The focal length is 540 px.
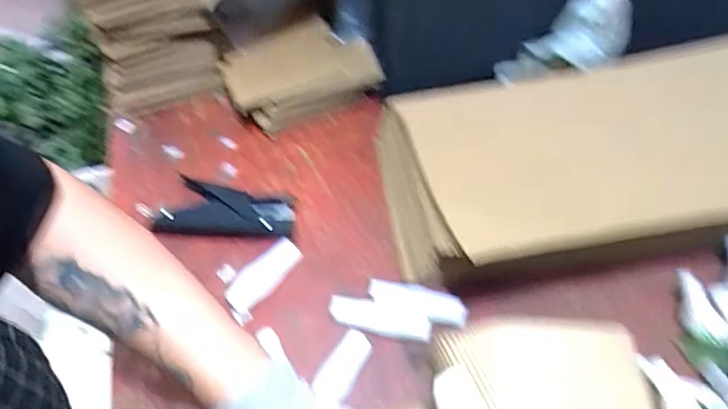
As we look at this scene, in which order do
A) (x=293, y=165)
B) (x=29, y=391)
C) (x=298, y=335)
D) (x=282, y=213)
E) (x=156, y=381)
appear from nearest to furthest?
1. (x=29, y=391)
2. (x=156, y=381)
3. (x=298, y=335)
4. (x=282, y=213)
5. (x=293, y=165)

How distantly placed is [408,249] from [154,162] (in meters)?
0.341

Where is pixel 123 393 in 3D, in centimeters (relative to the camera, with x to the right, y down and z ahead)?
(-14.9, 11.7, 33.5)

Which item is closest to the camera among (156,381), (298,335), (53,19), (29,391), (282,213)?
(29,391)

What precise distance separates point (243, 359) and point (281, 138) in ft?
1.244

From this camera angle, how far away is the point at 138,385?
0.336 m

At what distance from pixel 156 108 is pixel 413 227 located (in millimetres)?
396

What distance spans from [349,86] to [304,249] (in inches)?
8.63

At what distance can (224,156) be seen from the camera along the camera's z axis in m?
0.676

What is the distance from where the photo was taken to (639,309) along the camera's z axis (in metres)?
0.582

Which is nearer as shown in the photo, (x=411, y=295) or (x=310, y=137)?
(x=411, y=295)

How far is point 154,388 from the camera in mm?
336

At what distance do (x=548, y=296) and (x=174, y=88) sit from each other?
54.1 centimetres

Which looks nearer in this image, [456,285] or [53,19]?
[456,285]

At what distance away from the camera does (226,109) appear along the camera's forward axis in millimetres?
724

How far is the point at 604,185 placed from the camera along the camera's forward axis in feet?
1.889

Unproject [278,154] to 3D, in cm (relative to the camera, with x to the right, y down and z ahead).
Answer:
(-10.6, -6.1, 66.9)

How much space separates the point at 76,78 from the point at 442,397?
2.102 m

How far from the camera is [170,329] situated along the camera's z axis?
342 mm

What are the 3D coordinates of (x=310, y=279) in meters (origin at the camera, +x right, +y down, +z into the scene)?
(-0.055, 0.078, 0.563)

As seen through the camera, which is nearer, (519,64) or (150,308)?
(150,308)

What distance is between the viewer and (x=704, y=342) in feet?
1.592

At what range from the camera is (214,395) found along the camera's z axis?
0.335 meters
